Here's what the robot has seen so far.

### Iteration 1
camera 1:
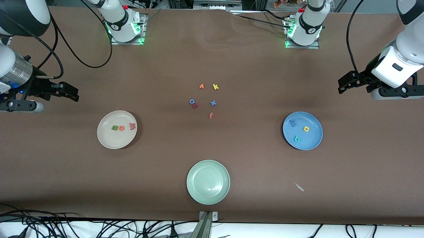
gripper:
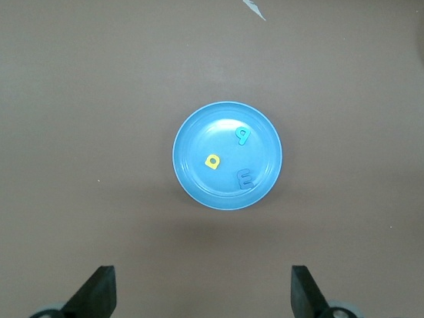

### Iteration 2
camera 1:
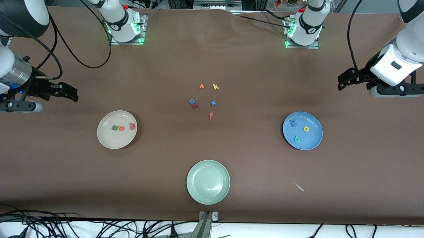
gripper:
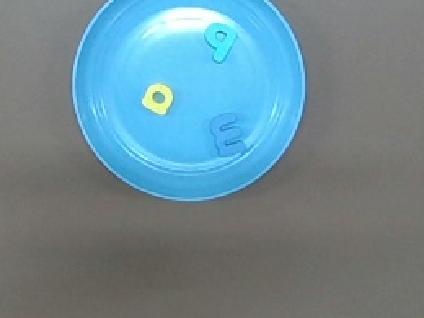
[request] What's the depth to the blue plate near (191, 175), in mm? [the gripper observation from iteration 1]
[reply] Along the camera's viewing axis, the blue plate near (191, 175) is 563 mm out.
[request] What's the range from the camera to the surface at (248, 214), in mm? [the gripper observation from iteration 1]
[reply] The camera sees the surface at (248, 214) at a depth of 576 mm.
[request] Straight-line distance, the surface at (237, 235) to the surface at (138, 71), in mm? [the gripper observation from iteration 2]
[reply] Taking depth into account, the surface at (237, 235) and the surface at (138, 71) are 177 mm apart.
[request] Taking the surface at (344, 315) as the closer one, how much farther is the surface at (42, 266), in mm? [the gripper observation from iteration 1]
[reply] The extra depth of the surface at (42, 266) over the surface at (344, 315) is 504 mm.
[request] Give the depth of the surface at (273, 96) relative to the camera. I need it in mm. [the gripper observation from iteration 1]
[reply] The surface at (273, 96) appears at a camera distance of 550 mm.
